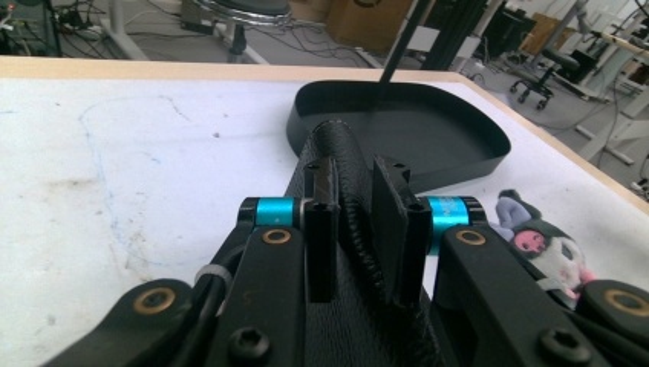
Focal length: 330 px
Which of these two is further from the camera: the spot at (478, 72), the spot at (582, 210)? Reply in plain English. For the spot at (478, 72) versus the spot at (582, 210), the deeper object is the spot at (478, 72).
How far does the spot at (346, 101) lie from the point of view of this shot (meters)? Reply in plain English. In this image, the depth of the spot at (346, 101) is roughly 0.39 meters.
What's the depth to the spot at (570, 201) (meters)? Reply in plain English. Seen from the camera, the spot at (570, 201) lies at a depth of 0.41 meters.
Would you say the spot at (369, 64) lies more than 4.5 meters from where the camera is? Write 1 for yes and 0 for no. 0
the depth at the spot at (640, 190) (meters)? Reply in plain English. The spot at (640, 190) has a depth from the camera of 2.31 meters.
